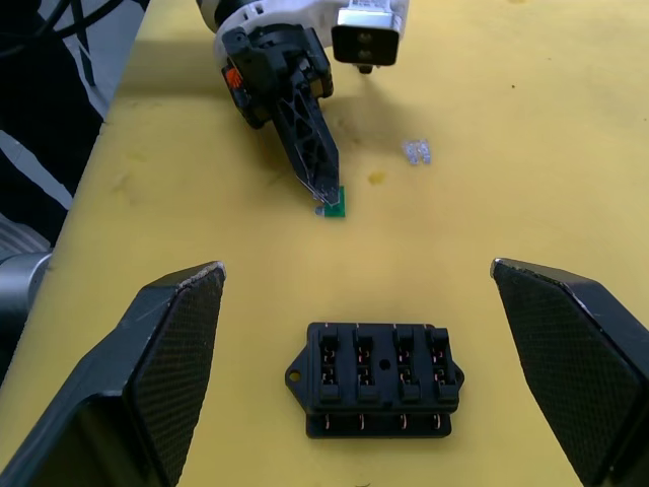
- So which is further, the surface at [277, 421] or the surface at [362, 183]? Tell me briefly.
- My answer is the surface at [362, 183].
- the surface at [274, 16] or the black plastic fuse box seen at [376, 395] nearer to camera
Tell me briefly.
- The closer one is the black plastic fuse box seen at [376, 395].
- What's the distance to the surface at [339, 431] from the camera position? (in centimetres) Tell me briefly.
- 16.7 centimetres from the camera.
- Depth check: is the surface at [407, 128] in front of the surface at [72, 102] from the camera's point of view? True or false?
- true
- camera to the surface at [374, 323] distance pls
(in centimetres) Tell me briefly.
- It's 19.9 centimetres away.
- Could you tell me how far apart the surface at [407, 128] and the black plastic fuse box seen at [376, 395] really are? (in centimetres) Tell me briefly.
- 18.4 centimetres or so.
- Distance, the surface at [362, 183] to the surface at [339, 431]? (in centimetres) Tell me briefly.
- Approximately 14.1 centimetres.
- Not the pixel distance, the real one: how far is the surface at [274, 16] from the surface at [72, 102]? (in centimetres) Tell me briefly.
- Somewhere around 80.8 centimetres.
